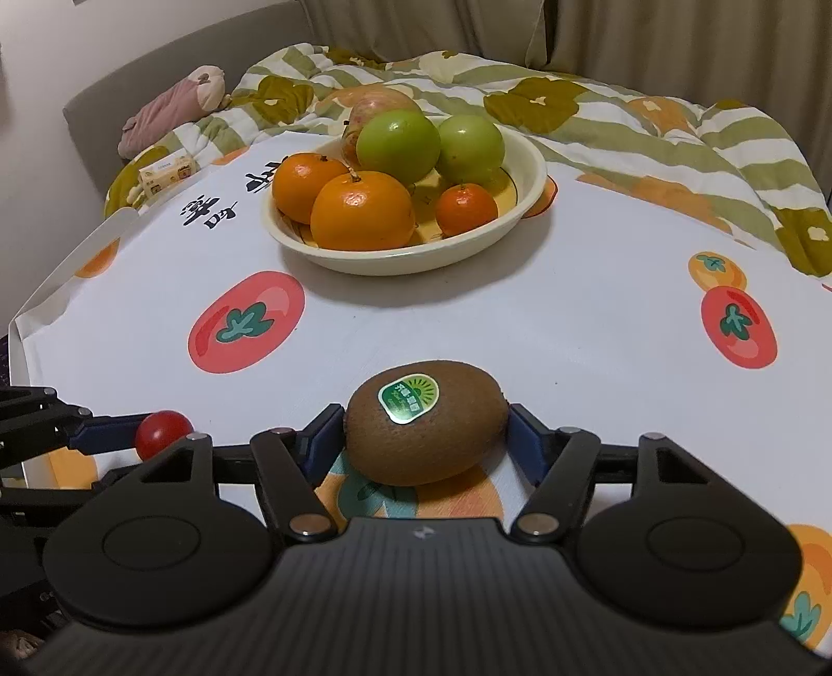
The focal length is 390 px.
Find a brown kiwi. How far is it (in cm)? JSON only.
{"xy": [463, 423], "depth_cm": 12.2}
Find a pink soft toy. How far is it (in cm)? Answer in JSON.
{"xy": [197, 94], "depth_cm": 87.3}
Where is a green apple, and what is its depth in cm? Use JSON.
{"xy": [397, 144], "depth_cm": 22.1}
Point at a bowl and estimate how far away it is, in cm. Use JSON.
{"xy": [524, 163], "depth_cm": 26.0}
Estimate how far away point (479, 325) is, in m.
0.203
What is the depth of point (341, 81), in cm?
112.0
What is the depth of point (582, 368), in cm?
17.7
